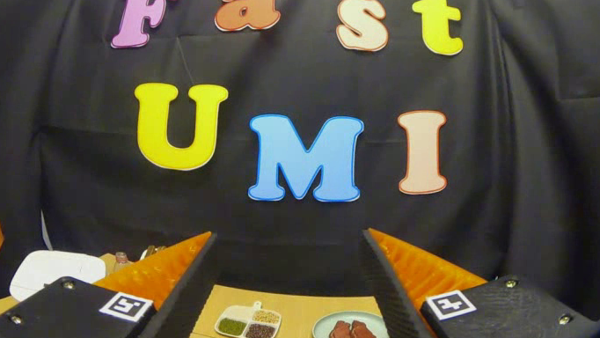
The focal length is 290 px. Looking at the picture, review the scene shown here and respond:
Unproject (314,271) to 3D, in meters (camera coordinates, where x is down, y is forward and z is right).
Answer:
(0.395, 0.905, 0.050)

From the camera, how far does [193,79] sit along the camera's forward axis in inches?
33.12

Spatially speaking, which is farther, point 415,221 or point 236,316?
point 415,221

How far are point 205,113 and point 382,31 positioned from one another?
2.225 feet

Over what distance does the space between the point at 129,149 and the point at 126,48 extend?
423 millimetres

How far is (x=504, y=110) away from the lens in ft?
2.616

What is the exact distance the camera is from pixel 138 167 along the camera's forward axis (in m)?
0.846

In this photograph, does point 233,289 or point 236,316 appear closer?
point 236,316

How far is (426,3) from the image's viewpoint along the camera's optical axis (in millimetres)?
834

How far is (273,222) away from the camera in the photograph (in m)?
0.890

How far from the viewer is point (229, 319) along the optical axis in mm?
647

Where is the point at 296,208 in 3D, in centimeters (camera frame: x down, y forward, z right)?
(14.0, 88.8, -0.9)

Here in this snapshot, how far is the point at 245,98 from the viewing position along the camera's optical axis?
853 millimetres

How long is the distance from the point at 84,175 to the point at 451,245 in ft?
4.382

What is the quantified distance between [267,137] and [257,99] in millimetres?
141

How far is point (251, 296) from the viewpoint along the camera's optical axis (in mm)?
785

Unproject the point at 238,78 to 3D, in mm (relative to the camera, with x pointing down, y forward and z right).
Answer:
(-318, 846, -194)

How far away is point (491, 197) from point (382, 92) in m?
0.572

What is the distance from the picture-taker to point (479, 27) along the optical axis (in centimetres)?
82.2

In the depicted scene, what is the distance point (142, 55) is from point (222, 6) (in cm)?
35.1

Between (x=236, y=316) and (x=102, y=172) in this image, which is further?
(x=102, y=172)
